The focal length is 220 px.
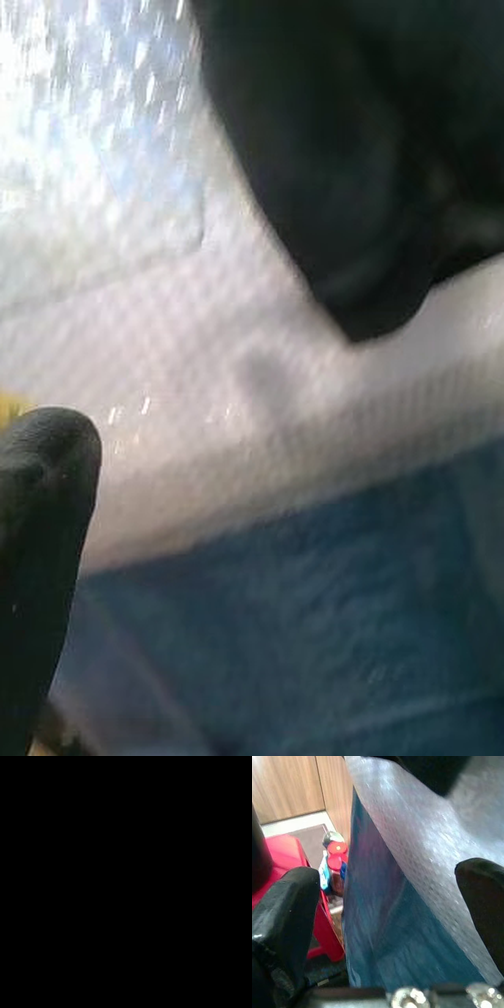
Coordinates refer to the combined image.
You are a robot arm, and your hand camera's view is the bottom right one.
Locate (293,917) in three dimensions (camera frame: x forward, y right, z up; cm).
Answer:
(6.5, -2.6, -1.1)

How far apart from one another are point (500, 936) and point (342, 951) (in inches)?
29.80

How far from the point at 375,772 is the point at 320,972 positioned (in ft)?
2.359

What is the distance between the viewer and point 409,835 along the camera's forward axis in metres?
0.177

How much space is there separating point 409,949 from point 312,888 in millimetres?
227

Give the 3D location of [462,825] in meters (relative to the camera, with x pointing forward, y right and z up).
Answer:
(0.121, 0.048, 0.033)

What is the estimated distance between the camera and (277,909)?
0.203ft

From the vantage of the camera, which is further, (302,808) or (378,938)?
(302,808)

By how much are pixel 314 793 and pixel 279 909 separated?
1.175m

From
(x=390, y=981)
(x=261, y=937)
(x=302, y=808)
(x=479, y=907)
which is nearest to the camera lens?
(x=261, y=937)

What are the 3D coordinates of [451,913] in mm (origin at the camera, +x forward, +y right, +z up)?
(169, 58, -24)

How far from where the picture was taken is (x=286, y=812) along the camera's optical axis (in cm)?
116.7

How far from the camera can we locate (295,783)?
1061 millimetres

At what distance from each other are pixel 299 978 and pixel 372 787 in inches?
7.58

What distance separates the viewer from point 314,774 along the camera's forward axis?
1029mm

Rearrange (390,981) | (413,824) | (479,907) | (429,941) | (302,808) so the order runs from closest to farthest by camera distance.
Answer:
1. (479,907)
2. (413,824)
3. (429,941)
4. (390,981)
5. (302,808)

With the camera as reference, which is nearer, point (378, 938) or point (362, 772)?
point (362, 772)

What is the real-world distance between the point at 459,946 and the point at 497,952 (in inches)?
4.83

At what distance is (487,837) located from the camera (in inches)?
4.31

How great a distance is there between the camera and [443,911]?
18.0cm

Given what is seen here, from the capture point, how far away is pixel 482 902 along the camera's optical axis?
8.2 centimetres

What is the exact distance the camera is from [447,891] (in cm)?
15.7

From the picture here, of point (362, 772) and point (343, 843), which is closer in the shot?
point (362, 772)
